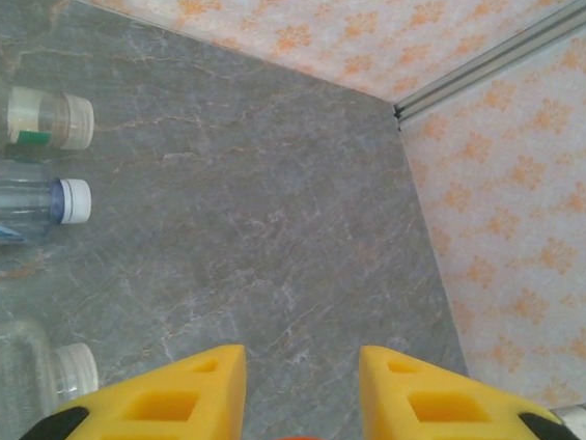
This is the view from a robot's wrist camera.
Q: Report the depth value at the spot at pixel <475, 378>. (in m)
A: 0.727 meters.
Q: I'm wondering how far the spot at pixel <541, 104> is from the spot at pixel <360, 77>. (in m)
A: 0.295 meters.
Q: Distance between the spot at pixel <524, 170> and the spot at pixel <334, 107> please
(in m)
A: 0.336 meters.
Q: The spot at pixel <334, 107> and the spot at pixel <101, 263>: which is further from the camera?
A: The spot at pixel <334, 107>.
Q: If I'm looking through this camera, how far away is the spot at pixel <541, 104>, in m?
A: 0.646 meters.
